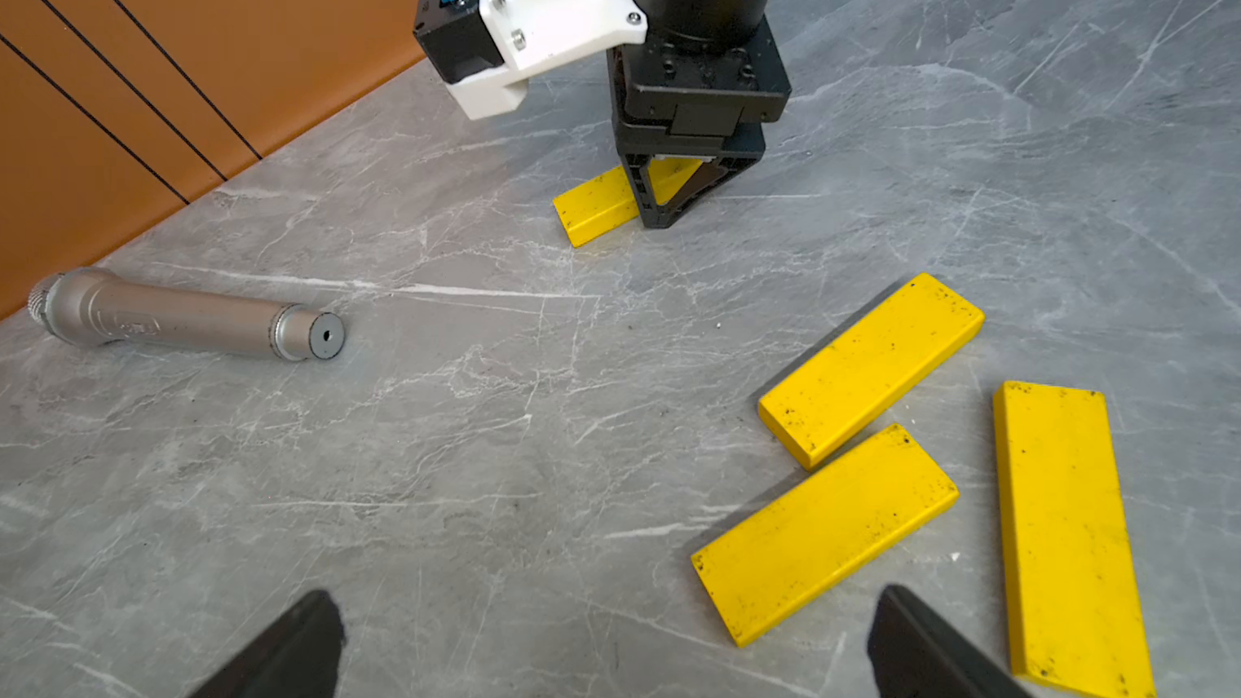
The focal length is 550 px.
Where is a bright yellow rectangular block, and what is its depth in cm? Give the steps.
Position in the image: (850, 382)
Edge pixels: (779, 439), (957, 296)
Span in pixels = sqrt((957 - 779)^2 + (439 - 296)^2) = 228 px
Actual span: about 9.3 cm
Distance = focal length * actual span / span in pixels = 550 * 9.3 / 228 = 22.4 cm
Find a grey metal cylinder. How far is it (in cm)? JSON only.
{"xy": [90, 307], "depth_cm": 34.6}
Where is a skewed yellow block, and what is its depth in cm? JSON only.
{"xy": [595, 205], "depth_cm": 30.7}
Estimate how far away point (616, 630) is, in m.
0.204
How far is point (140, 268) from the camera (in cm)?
42.3
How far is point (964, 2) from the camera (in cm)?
34.2
